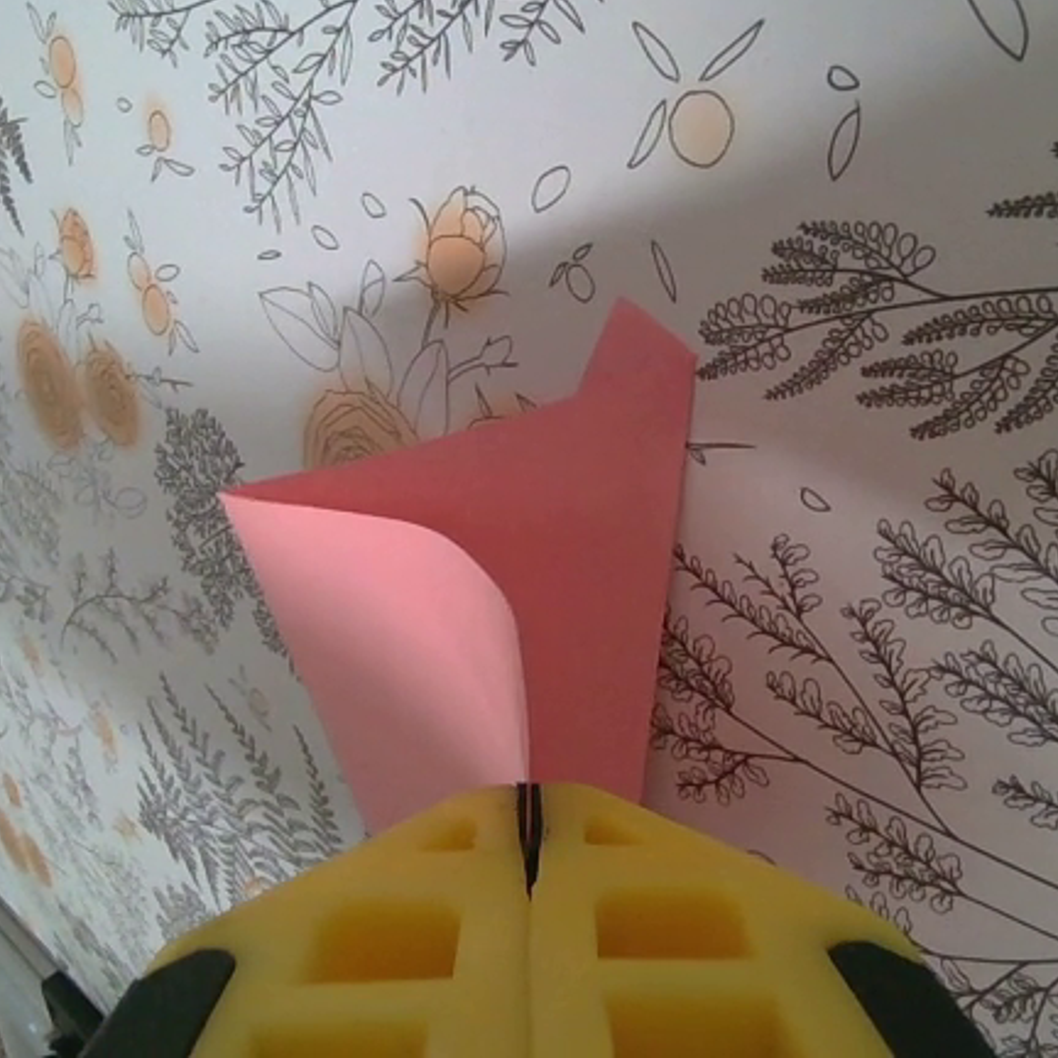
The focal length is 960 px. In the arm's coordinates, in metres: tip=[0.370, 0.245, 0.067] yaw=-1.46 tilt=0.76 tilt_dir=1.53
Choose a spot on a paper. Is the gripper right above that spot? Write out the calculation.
Paper: at (559, 544)
Where the gripper would land: (795, 630)
Error right in the picture ≈ -0.023 m
Error up in the picture ≈ 0.014 m
Picture right, in the arm's axes = (cos(yaw), sin(yaw)) = (cos(-1.46), sin(-1.46)) = (0.111, -0.994)
Picture up, in the arm's axes = (-sin(yaw), cos(yaw)) = (0.994, 0.111)
Move = error right × picture right + error up × picture up = -0.023 × (0.111, -0.994) + 0.014 × (0.994, 0.111) = (0.011, 0.024) m
New position = tip + move = (0.370, 0.245) + (0.011, 0.024) = (0.381, 0.269) m
Distance to move = √(0.011² + 0.024²) = 0.026 m
Lined up (within 0.02 m)? 0.026 ≥ 0.02, so no
